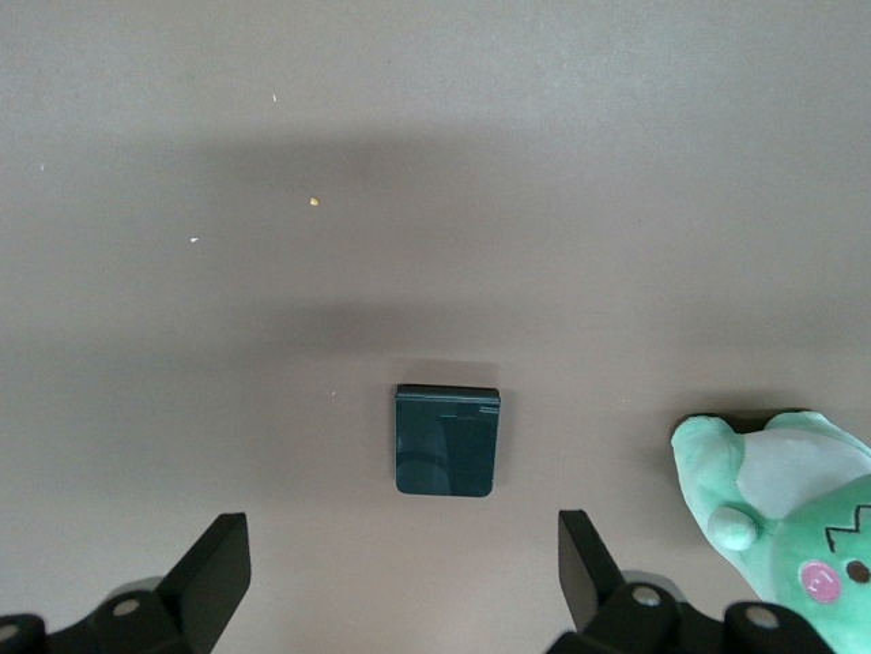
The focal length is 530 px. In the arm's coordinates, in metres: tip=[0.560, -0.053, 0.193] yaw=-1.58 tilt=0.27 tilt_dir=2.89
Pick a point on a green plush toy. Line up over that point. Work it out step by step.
Green plush toy: pixel (779, 496)
Where the gripper would land: (438, 311)
Offset right in the picture ≈ 0.186 m
Offset up in the picture ≈ -0.070 m
Picture right, in the arm's axes = (cos(yaw), sin(yaw)) = (cos(-1.58), sin(-1.58)) = (-0.009, -1.000)
Picture up, in the arm's axes = (-sin(yaw), cos(yaw)) = (1.000, -0.009)
Move = offset right × picture right + offset up × picture up = 0.186 × (-0.009, -1.000) + (-0.070) × (1.000, -0.009) = (-0.072, -0.185) m
New position = tip + move = (0.560, -0.053) + (-0.072, -0.185) = (0.488, -0.238) m
Length of the move = √((-0.072)² + (-0.185)²) = 0.199 m
Lined up already (within 0.02 m)? 0.199 ≥ 0.02, so no
